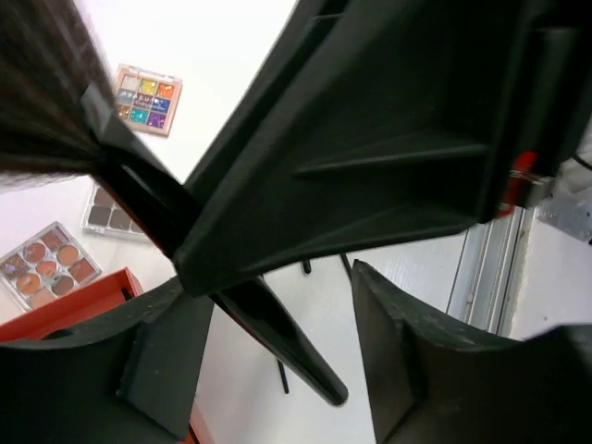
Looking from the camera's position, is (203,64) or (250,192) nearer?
(250,192)

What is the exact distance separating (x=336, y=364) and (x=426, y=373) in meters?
0.34

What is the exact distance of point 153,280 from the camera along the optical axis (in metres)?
0.36

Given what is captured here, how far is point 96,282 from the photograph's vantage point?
25.2cm

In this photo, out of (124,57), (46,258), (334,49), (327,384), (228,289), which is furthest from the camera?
(124,57)

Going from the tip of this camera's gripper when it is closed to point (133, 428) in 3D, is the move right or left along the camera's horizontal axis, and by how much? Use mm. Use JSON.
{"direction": "left", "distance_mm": 29}

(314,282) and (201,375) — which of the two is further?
(314,282)

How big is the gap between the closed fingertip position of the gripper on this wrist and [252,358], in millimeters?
252

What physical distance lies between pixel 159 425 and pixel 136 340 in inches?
1.14

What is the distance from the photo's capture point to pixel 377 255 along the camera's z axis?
1.388ft

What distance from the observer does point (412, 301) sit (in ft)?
0.33

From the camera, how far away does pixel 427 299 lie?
1.391 ft

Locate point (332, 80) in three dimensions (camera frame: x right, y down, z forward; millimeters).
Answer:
(7, -29, 74)

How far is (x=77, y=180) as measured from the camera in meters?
0.37

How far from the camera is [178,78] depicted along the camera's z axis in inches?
16.65

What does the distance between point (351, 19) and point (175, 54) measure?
0.42m

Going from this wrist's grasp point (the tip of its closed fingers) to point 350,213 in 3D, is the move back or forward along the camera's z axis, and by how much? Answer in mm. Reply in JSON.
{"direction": "back", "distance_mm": 54}

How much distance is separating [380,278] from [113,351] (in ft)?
0.26

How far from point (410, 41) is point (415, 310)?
6.3cm

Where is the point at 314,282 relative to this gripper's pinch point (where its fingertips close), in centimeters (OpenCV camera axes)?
(2.3, 4.7, 25.0)

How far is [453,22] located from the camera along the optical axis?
78 millimetres

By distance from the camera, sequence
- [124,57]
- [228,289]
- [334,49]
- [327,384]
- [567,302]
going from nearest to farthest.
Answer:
[334,49] → [228,289] → [327,384] → [124,57] → [567,302]

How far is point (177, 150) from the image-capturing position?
0.40 meters

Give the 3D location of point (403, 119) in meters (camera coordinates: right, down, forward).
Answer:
(0.025, -0.025, 0.087)

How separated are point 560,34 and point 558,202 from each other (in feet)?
1.65

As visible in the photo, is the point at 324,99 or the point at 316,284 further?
the point at 316,284

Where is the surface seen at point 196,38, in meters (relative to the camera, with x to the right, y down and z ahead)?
(-0.126, -0.226, 0.441)
